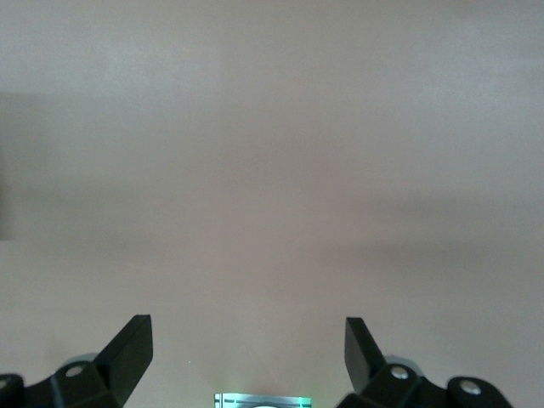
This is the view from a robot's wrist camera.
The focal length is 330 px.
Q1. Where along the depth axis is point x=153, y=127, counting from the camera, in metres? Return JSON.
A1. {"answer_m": 0.534}

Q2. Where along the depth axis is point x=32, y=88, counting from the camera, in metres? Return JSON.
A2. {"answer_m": 0.524}

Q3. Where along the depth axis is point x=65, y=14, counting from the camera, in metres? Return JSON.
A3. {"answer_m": 0.496}

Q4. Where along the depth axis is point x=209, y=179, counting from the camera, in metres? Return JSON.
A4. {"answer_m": 0.553}

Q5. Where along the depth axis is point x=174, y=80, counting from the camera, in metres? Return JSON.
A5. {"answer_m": 0.515}

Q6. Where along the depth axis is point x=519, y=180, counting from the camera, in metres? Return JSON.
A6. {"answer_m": 0.537}

